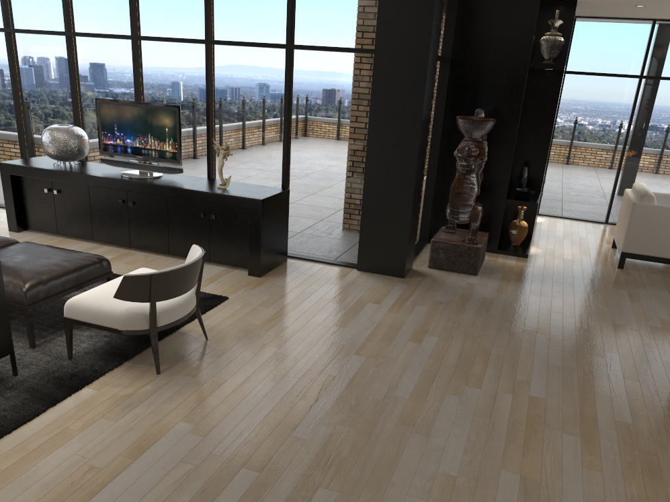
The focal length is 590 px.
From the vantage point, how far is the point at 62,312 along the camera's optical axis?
4494 millimetres

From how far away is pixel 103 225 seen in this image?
242 inches

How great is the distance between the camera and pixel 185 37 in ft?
20.0

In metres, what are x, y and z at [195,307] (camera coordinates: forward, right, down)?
(4.07, -0.96, 0.39)

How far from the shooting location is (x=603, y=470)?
3006mm

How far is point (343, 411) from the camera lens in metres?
3.40

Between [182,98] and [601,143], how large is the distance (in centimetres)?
587

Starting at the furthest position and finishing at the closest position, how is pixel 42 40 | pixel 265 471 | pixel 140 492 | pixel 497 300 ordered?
pixel 42 40
pixel 497 300
pixel 265 471
pixel 140 492

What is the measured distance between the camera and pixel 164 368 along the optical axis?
3.77 m

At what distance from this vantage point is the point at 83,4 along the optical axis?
21.0ft

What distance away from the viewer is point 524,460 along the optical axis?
3.05 m

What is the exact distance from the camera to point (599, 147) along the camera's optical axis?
8.67 metres

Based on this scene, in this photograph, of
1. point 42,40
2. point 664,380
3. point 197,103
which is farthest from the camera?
point 42,40

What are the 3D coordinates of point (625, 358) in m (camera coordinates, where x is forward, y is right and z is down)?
(4.36, 2.17, 0.80)

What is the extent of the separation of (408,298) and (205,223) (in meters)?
2.06

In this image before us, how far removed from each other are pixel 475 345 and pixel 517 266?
7.61ft

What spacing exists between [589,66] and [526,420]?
6.61 metres

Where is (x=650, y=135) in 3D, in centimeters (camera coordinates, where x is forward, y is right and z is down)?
(841, 438, -159)

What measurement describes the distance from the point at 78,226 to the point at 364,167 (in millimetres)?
3052

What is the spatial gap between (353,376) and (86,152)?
4157 millimetres

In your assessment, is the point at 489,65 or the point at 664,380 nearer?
the point at 664,380

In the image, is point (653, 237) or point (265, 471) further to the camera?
point (653, 237)

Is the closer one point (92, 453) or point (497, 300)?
point (92, 453)
